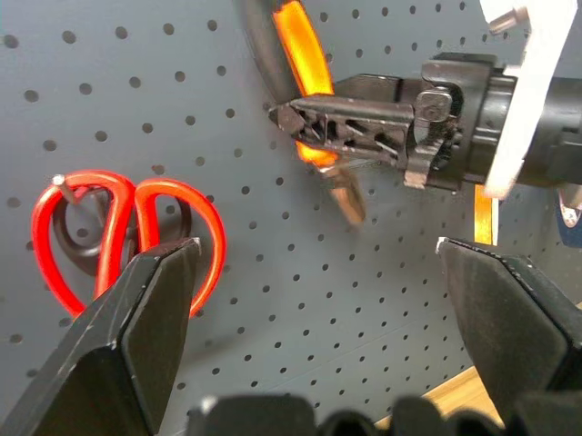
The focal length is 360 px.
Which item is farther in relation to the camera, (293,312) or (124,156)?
(293,312)

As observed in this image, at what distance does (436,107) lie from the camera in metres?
0.146

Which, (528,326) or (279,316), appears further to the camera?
(279,316)

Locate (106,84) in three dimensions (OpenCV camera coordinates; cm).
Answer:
(-10.7, -7.9, 20.7)

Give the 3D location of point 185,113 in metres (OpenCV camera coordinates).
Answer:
(-0.067, -0.067, 0.227)

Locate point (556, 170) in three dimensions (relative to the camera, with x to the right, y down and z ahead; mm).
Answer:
(104, -20, 140)

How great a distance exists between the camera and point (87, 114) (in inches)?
8.15

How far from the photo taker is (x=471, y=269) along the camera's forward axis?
91 mm

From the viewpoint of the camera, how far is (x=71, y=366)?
0.187 ft

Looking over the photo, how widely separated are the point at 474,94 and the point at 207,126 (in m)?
0.157

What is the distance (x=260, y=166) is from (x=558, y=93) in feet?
0.560

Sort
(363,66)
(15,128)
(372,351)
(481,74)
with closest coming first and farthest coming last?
(481,74)
(15,128)
(363,66)
(372,351)

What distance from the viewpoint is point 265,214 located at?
0.865 feet

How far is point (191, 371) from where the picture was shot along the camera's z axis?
0.912 ft

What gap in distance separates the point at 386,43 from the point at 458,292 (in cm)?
23.6

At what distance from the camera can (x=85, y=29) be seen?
196 mm

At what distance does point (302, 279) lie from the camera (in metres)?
0.296

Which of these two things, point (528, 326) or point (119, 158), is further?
point (119, 158)

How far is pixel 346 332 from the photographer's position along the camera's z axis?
1.106 ft

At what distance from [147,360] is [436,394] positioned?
0.392 meters

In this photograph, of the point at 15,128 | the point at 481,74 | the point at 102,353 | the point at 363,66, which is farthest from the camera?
the point at 363,66

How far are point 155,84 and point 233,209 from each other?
0.305 ft

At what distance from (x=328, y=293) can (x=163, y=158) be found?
177 mm
